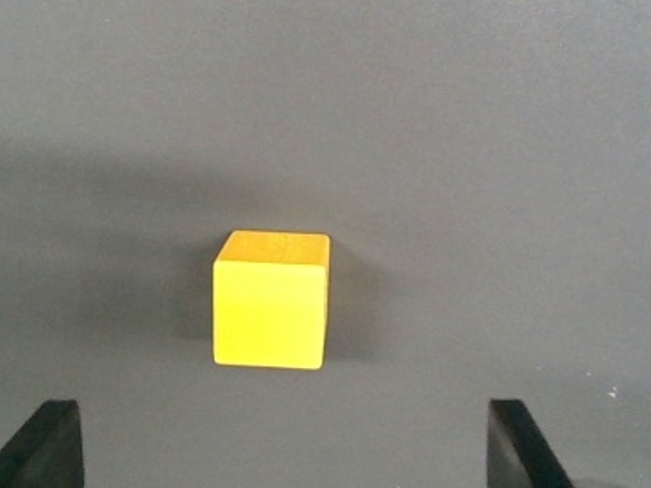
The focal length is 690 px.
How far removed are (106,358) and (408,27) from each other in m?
0.23

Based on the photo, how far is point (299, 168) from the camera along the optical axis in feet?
1.13

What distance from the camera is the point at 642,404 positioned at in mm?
377

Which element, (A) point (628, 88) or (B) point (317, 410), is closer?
(A) point (628, 88)

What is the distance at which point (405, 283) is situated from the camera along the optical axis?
1.183 ft

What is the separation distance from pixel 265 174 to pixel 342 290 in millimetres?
72

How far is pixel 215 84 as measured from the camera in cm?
33.3

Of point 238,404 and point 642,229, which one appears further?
point 238,404

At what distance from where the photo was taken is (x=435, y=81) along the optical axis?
0.33 metres

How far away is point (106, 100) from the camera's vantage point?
0.34m

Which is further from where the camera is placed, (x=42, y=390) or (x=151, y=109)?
(x=42, y=390)

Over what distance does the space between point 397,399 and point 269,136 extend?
0.16m

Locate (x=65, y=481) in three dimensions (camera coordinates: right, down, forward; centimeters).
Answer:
(-5.4, 4.9, 14.8)

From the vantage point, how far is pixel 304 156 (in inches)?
13.48

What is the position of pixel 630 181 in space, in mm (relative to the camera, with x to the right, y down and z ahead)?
(151, -31, 342)

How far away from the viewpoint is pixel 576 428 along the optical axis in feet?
1.25

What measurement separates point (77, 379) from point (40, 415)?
0.25 meters
